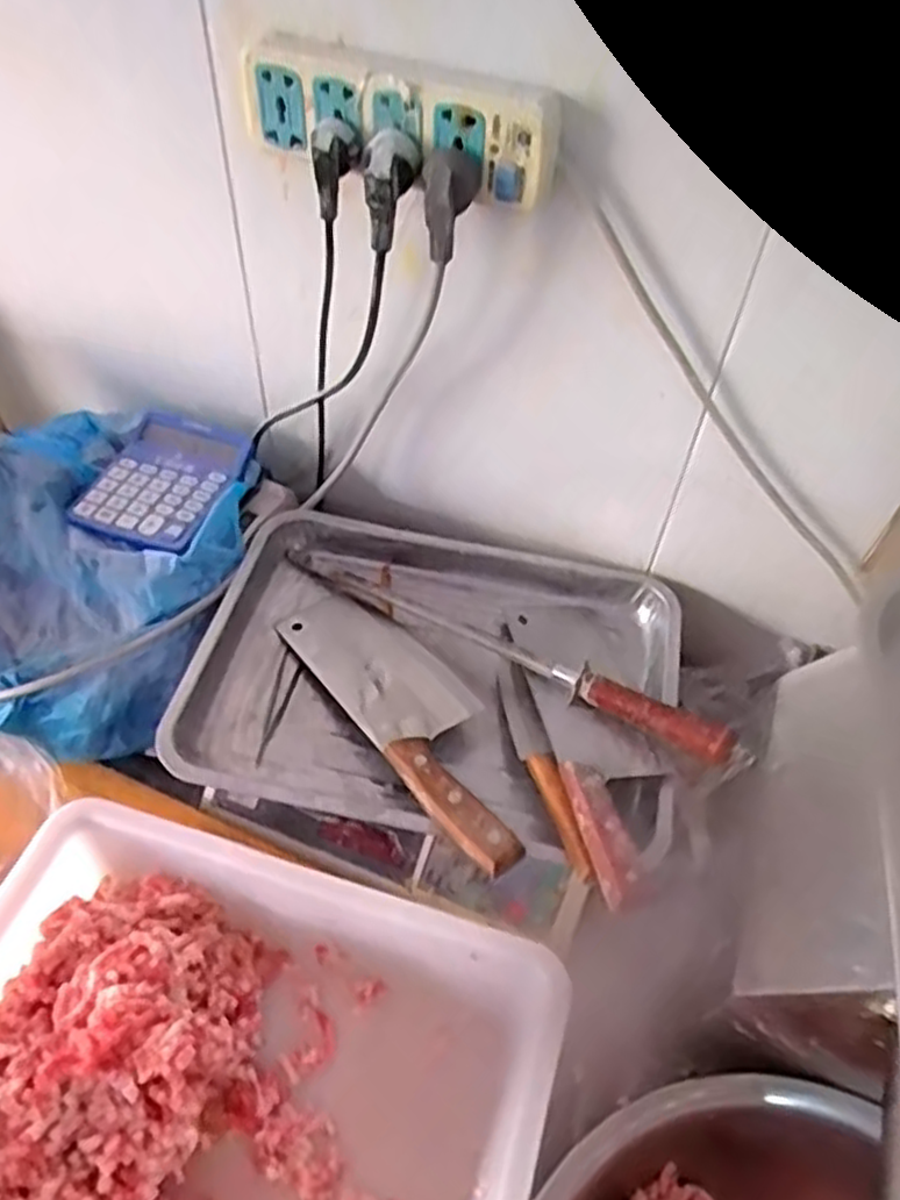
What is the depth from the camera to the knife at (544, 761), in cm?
66.4
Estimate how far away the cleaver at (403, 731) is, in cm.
67.1
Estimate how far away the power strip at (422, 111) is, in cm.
54.9
